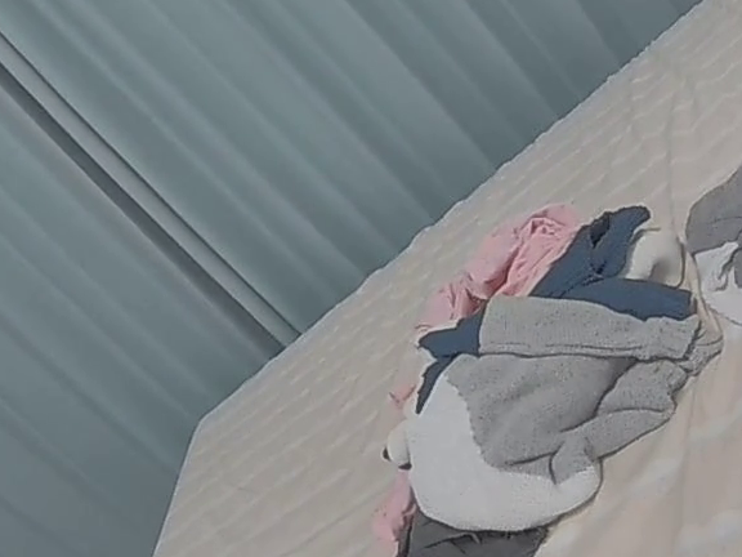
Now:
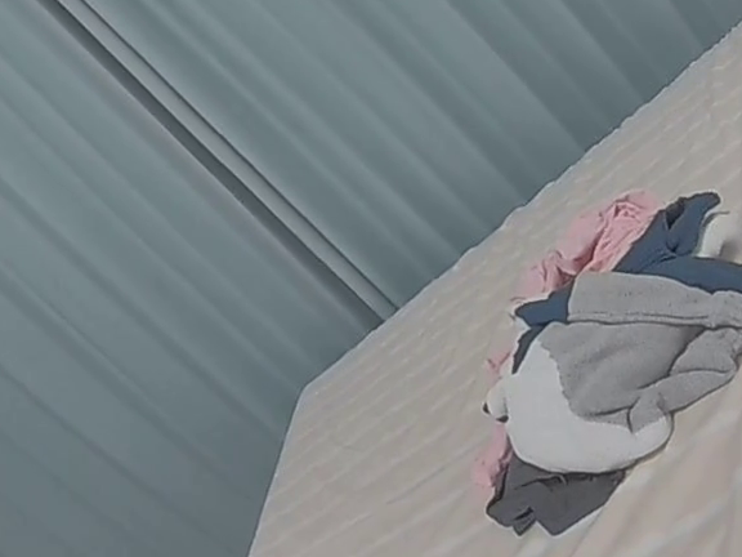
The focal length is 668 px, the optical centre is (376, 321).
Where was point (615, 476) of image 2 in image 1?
[535, 535]
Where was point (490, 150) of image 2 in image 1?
[398, 168]
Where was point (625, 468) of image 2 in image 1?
[547, 525]
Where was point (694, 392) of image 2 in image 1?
[626, 435]
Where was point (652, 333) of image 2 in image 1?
[576, 366]
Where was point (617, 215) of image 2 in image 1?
[534, 233]
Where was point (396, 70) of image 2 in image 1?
[299, 81]
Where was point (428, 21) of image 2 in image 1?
[334, 30]
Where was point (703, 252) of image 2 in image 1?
[632, 273]
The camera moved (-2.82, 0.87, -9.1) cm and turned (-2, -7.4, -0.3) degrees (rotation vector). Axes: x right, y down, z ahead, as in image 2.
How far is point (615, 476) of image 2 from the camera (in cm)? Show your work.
Same point in image 1: (535, 535)
Lens distortion: too large to triangulate
Estimated depth ≈ 56.3 cm
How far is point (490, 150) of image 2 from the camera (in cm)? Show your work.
Same point in image 1: (398, 168)
Lens distortion: small
With the camera's turn undone = (398, 168) rotated by (2, 7.4, 0.3) degrees = (487, 141)
Shift in y = 141 - 150 = -9 px, too small to triangulate
Estimated depth ≈ 151.2 cm
